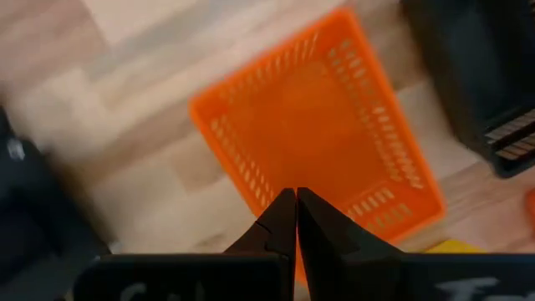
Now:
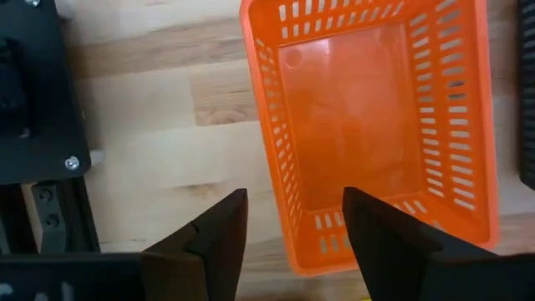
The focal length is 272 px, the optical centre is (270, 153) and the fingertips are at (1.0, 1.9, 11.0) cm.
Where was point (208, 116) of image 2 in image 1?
[194, 183]
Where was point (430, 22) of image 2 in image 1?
[340, 55]
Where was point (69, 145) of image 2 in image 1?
[91, 249]
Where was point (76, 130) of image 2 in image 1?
[93, 237]
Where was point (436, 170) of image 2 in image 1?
[390, 162]
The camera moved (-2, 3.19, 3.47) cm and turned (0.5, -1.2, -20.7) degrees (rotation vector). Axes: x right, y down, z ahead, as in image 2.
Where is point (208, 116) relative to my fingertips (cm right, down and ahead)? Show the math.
In image 1: (194, 183)
Lens distortion: small
With the camera's turn undone = (194, 183) rotated by (-0.5, 1.2, 20.7) degrees = (194, 158)
Disparity in y = 158 − 116 = 42 px
Pixels from centre = 158 − 153 = 5 px
Depth = (focal length × move down − pixels from centre × move ahead) ÷ disparity = (272 × 3.19 − 5 × 3.47) ÷ 42 = (867.68 − 17.35) ÷ 42 = 850.33 ÷ 42 = 20.2 cm
Right of the camera = (x − centre x) × depth ÷ focal length = (208 − 270) × 20.2 ÷ 272 = -4.6 cm
Down from the camera = (y − centre y) × depth ÷ focal length = (116 − 153) × 20.2 ÷ 272 = -2.7 cm
Offset = (right, down, depth) − fingertips = (-4.6, -2.7, 20.2) − (1.0, 1.9, 11.0) = (-5.6, -4.6, 9.2) cm
Would closing now pinch that exact spot? no
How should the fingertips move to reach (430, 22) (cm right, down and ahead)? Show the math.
In image 1: (340, 55)
Lens distortion: small
With the camera's turn undone = (340, 55) rotated by (-0.5, 1.2, 20.7) degrees = (376, 89)
Disparity in y = 89 − 22 = 67 px
Pixels from centre = 89 − 153 = -64 px
Depth = (focal length × move down − pixels from centre × move ahead) ÷ disparity = (272 × 3.19 − (-64) × 3.47) ÷ 67 = (867.68 − (-222.08)) ÷ 67 = 1089.76 ÷ 67 = 16.3 cm
Right of the camera ≈ 9.8 cm
Down from the camera ≈ -7.9 cm
Offset = (right, down, depth) − fingertips = (9.8, -7.9, 16.3) − (1.0, 1.9, 11.0) = (8.8, -9.8, 5.3) cm
Would closing now pinch that exact spot? no
